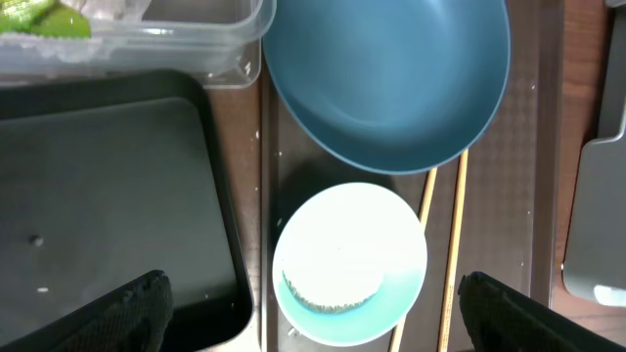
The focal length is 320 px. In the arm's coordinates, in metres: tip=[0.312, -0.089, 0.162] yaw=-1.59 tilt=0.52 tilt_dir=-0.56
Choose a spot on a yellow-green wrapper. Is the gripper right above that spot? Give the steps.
Yellow-green wrapper: at (49, 21)
Going straight down, the gripper lands at: (254, 215)
Error right in the picture ≈ -0.093 m
Error up in the picture ≈ 0.094 m
Picture right, in the arm's axes = (cos(yaw), sin(yaw)) = (cos(-1.59), sin(-1.59)) = (-0.019, -1.000)
Picture up, in the arm's axes = (-sin(yaw), cos(yaw)) = (1.000, -0.019)
Move = error right * picture right + error up * picture up = -0.093 * (-0.019, -1.000) + 0.094 * (1.000, -0.019) = (0.096, 0.091) m
Target = tip + move = (0.312, -0.089) + (0.096, 0.091) = (0.408, 0.002) m
Length of the move = sqrt(0.096^2 + 0.091^2) = 0.132 m
Lined up (within 0.02 m)? 0.132 >= 0.02, so no
